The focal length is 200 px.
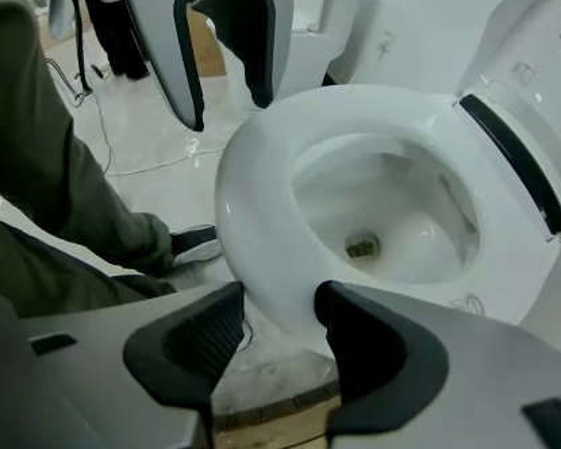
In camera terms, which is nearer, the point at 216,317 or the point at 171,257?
the point at 216,317

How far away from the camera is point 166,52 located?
3.05 inches

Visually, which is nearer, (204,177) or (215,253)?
(215,253)

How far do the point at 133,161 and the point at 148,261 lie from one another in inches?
21.62

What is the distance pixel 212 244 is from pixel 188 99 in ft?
1.848

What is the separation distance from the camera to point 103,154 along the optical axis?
0.749 m

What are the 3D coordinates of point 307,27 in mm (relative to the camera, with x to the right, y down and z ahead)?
(107, -748, 559)

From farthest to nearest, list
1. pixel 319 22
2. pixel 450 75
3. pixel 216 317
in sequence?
pixel 319 22, pixel 450 75, pixel 216 317

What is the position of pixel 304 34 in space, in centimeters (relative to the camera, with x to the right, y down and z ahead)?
(9.5, -71.8, 57.0)

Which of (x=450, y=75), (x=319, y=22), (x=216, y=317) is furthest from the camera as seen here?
(x=319, y=22)

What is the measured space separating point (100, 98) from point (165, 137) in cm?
70.9

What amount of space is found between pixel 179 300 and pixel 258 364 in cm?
62.9

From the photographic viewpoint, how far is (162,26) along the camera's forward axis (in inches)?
2.64

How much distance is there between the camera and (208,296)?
0.095 metres

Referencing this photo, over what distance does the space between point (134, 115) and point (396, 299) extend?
1.252 meters

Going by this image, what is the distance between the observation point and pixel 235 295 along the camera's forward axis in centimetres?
10.7

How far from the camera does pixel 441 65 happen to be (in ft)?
1.354

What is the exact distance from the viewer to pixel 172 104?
10.2cm

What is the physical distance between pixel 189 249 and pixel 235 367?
14.92 inches

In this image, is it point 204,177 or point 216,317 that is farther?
point 204,177

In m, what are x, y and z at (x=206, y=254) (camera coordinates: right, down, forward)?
(-0.227, 0.098, 0.620)

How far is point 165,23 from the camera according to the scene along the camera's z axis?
0.067m

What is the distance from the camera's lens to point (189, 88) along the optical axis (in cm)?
9.7
